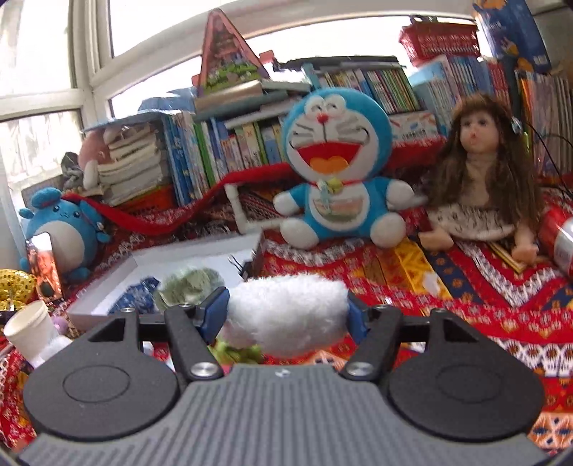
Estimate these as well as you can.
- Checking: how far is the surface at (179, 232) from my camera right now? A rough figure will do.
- Around 0.57 metres.
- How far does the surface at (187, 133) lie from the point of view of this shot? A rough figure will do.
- Close to 0.53 metres.
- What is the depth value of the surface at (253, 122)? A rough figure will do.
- Somewhere near 0.54 metres.
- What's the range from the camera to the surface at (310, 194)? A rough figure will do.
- It's 0.42 metres away.
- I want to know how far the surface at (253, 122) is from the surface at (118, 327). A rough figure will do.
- Around 0.54 metres, point to point.
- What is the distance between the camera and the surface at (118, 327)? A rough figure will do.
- Somewhere near 0.07 metres.
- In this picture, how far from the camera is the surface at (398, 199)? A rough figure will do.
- It's about 0.36 metres away.
